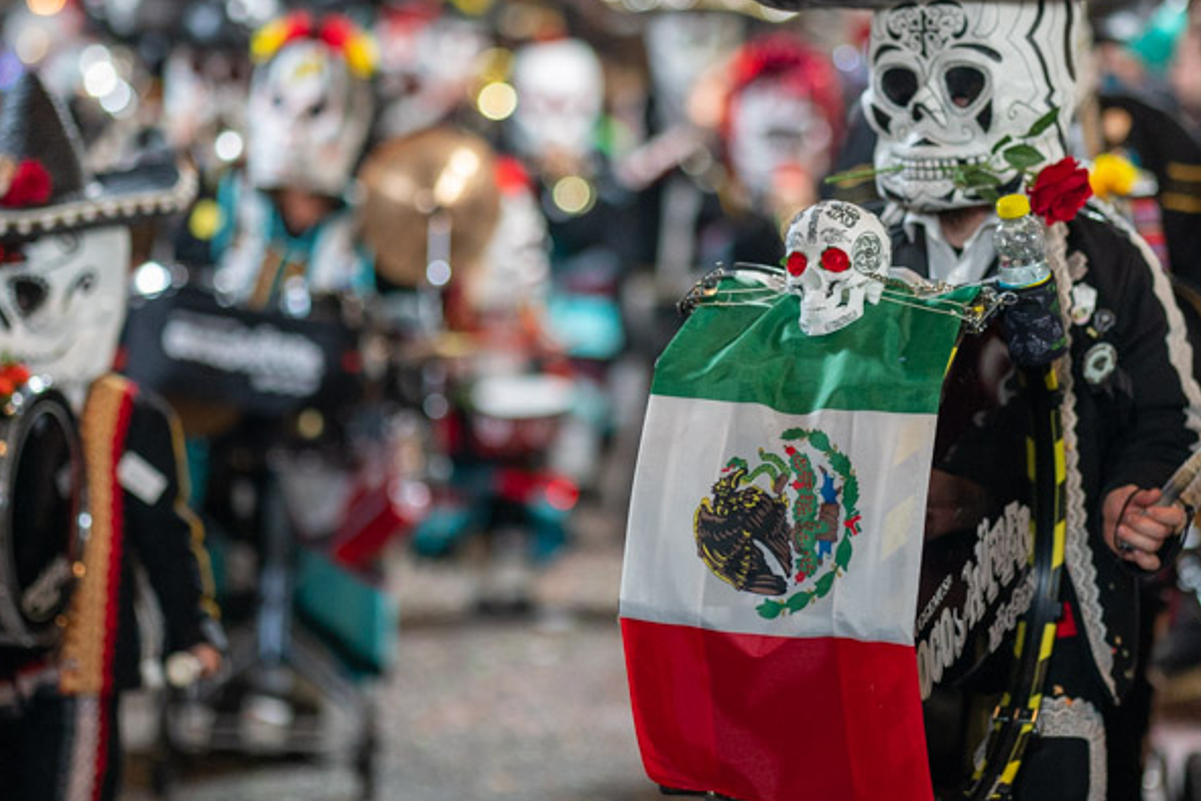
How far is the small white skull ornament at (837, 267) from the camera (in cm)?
751.6
